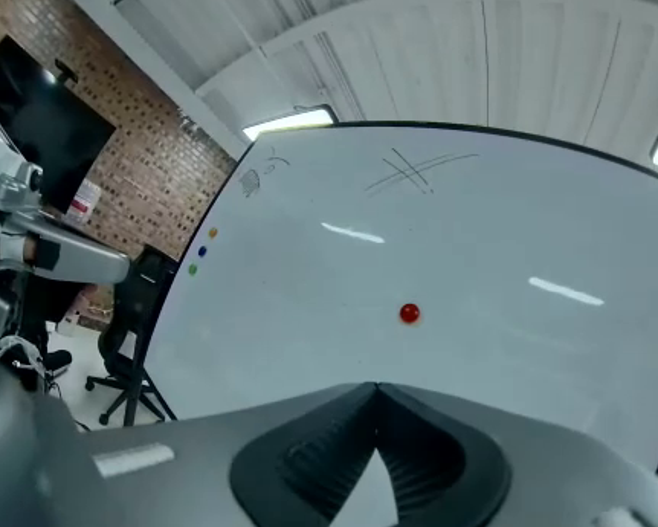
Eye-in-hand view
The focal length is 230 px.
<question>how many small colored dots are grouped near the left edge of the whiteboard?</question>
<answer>there are three small colored dots near the left edge.</answer>
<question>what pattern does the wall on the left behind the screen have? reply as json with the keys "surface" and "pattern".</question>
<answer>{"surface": "wall", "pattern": "brick"}</answer>
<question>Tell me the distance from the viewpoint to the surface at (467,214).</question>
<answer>0.331 m</answer>
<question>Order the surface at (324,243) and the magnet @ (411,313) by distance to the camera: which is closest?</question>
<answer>the magnet @ (411,313)</answer>
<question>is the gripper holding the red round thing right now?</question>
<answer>no, it isn't</answer>
